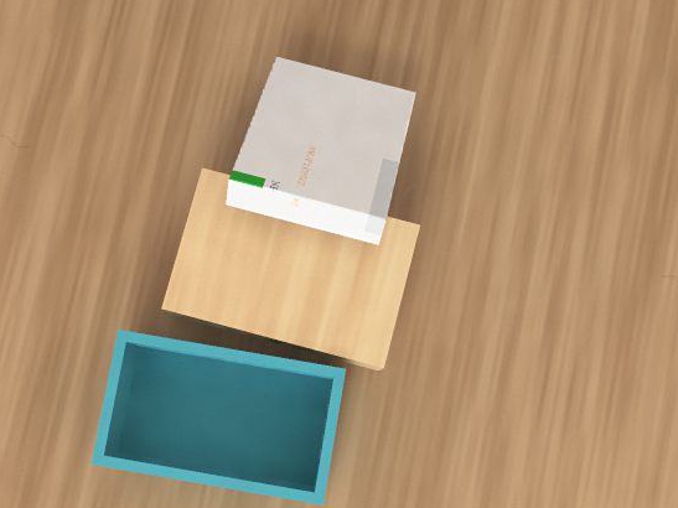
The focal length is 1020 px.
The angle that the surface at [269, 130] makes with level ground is 31 degrees.
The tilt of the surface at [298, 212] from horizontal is 59 degrees.
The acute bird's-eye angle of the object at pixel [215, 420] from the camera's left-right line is 9 degrees.
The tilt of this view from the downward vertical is 9 degrees.
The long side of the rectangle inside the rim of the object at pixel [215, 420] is 7.9 cm.
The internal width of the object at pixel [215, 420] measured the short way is 4.3 cm.
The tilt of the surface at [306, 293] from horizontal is 0 degrees.
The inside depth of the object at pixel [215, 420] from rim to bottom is 3.0 cm.
